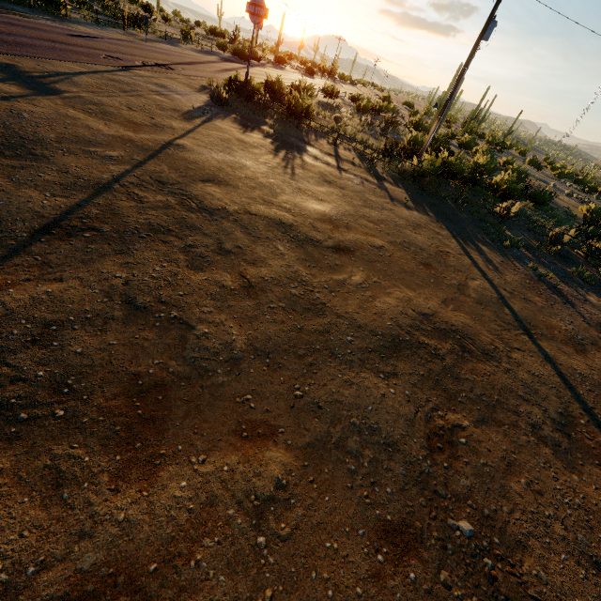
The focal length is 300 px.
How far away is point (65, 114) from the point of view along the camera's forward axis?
8750 mm

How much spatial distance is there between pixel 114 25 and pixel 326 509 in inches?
1451

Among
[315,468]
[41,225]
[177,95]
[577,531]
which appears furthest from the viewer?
[177,95]

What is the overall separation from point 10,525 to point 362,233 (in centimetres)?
883

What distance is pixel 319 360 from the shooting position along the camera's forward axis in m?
4.90

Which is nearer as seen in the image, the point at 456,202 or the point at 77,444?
the point at 77,444

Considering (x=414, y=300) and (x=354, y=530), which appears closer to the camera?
(x=354, y=530)

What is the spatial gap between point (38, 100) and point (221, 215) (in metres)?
7.16

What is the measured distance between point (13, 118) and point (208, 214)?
18.5 feet

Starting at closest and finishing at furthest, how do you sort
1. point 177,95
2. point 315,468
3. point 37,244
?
point 315,468, point 37,244, point 177,95

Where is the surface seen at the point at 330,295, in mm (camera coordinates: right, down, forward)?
(618, -108, 6273)

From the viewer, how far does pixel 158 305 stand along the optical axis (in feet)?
15.4

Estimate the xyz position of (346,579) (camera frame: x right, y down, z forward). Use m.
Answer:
(0.45, 2.71, 2.92)

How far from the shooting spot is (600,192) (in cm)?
5472

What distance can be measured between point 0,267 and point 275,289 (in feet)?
13.7

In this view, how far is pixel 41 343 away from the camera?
372 cm

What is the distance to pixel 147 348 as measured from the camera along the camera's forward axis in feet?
13.5

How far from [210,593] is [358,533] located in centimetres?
155

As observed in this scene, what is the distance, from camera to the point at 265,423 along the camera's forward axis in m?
3.86

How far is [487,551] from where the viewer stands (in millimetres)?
3510

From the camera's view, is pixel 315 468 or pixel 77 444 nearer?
pixel 77 444

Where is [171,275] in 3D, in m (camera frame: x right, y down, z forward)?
(-2.26, -0.44, 5.27)

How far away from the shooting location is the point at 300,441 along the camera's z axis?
150 inches
